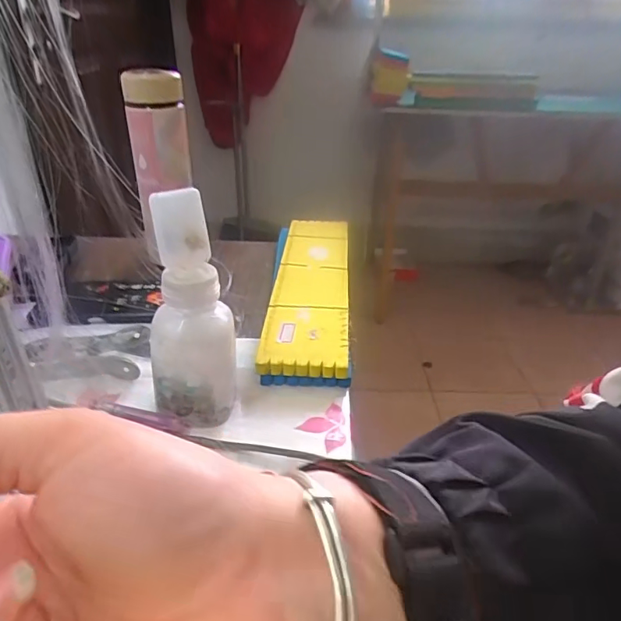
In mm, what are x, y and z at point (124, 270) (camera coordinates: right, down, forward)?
(-223, -48, 599)

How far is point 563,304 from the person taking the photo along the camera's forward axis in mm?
1840

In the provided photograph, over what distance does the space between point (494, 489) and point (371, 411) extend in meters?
1.315

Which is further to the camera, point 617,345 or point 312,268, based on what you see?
point 617,345

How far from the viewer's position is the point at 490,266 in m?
1.782

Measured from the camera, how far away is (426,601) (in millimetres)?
136

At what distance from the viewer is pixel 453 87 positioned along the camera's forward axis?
4.180 feet

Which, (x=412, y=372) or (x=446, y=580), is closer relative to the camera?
(x=446, y=580)

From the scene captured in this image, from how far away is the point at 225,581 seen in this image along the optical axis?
0.121 meters

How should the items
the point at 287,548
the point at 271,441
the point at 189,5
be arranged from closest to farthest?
the point at 287,548, the point at 271,441, the point at 189,5

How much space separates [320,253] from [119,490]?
19.84 inches

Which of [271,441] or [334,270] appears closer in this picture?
[271,441]

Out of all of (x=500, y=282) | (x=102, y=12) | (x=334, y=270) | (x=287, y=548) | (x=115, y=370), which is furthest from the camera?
(x=500, y=282)

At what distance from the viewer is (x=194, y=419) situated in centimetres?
38.5

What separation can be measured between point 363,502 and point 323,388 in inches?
11.22

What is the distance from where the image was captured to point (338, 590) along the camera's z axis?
0.411 feet

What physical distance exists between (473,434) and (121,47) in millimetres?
1217

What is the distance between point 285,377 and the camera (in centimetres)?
43.1

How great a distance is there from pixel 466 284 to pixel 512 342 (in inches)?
10.95

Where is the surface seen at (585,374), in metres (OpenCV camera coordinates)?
(1.036, 0.240, 1.888)

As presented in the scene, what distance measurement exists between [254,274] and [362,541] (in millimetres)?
495

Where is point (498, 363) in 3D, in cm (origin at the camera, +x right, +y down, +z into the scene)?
(65.9, 18.8, 176.0)

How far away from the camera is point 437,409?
4.643 ft
